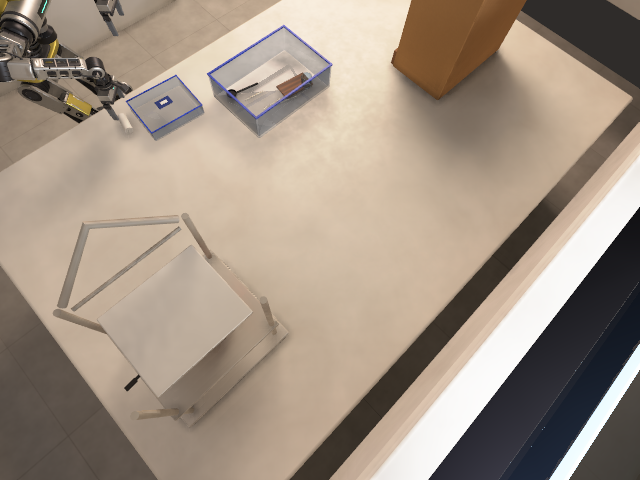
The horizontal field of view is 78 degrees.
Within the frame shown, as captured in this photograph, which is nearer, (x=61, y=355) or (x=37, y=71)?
(x=37, y=71)

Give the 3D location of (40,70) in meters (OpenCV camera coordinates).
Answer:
(-0.979, -0.594, 1.381)

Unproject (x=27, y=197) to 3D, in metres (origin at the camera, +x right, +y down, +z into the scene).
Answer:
(-1.208, -0.176, 1.629)

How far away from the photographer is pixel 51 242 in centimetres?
156.2

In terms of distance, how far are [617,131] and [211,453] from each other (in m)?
3.380

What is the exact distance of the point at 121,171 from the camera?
169.7cm

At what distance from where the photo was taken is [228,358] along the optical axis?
124.4 centimetres

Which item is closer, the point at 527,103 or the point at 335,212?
the point at 335,212

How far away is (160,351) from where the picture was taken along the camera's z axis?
3.425 feet

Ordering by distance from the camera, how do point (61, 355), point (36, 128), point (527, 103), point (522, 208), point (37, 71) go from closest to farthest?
point (37, 71) → point (522, 208) → point (527, 103) → point (61, 355) → point (36, 128)

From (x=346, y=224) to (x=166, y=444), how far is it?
103.2 cm

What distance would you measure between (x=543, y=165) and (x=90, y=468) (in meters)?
2.621

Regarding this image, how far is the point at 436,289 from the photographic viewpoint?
1.571m

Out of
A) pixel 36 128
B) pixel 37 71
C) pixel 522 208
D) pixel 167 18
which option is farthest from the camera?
pixel 167 18

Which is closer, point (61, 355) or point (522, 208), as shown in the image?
point (522, 208)

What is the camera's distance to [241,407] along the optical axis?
1.373 meters

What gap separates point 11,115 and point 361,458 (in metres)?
3.092

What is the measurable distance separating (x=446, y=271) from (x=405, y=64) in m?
1.044

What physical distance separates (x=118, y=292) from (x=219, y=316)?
64.2 centimetres

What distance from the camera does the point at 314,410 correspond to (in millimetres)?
1381

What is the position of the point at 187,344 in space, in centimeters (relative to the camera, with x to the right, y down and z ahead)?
(-35.4, 27.9, 105.4)

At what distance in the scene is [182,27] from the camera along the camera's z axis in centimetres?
308.4

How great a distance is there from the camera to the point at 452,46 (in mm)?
1671
